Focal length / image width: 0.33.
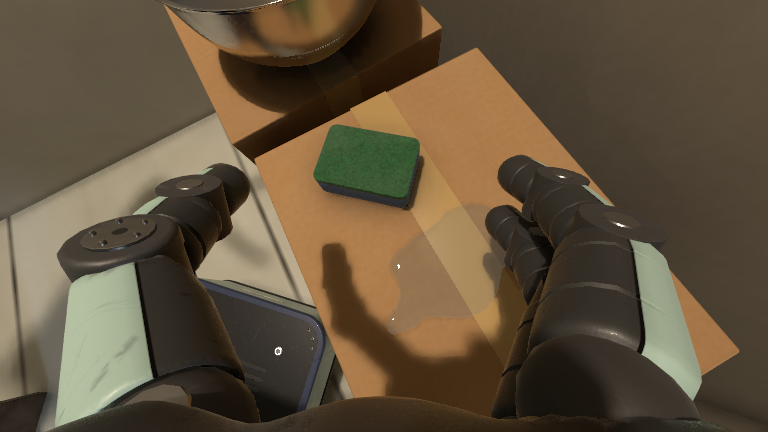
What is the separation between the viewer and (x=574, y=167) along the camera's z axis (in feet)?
0.92

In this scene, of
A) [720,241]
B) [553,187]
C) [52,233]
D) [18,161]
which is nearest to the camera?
[553,187]

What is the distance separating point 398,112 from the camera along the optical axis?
1.041ft

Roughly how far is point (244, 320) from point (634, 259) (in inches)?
32.21

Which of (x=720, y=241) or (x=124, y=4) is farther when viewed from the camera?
(x=124, y=4)

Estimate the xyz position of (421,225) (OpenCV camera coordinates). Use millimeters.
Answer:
(37, 9, 276)

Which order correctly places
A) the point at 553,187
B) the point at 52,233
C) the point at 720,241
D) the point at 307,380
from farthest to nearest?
1. the point at 52,233
2. the point at 307,380
3. the point at 720,241
4. the point at 553,187

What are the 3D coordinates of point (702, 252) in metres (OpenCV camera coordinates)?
(0.387, 0.044, 0.336)

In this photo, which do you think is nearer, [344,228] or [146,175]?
[344,228]

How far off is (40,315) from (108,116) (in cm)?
79.5

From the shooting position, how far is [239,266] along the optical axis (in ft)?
3.38

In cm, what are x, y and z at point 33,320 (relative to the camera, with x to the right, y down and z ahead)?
(-132.1, 39.4, 104.1)

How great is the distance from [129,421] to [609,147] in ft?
1.62

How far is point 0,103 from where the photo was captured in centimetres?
86.6

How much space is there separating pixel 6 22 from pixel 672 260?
1555 millimetres

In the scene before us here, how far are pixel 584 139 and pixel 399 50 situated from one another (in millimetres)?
297

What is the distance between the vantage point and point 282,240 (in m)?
1.05

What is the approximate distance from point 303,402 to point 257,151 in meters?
0.60

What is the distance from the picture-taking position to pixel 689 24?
24.7 cm

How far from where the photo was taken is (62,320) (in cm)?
103.1

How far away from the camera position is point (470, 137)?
0.985 feet

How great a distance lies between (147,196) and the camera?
1156 mm

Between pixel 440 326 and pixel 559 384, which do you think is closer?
pixel 559 384
